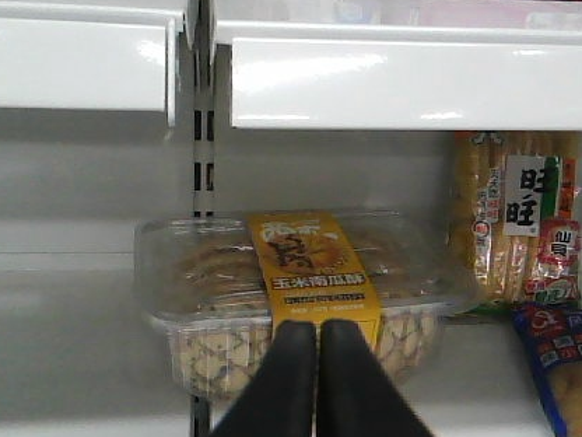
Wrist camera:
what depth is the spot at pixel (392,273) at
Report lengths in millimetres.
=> 491 mm
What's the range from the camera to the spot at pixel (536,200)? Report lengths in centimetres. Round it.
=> 59 cm
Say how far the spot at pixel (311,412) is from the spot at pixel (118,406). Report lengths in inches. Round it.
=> 17 in
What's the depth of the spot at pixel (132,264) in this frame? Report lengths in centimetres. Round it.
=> 66 cm
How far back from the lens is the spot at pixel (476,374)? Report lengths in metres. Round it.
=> 0.53 m
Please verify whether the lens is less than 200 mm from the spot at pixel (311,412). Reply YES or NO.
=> YES
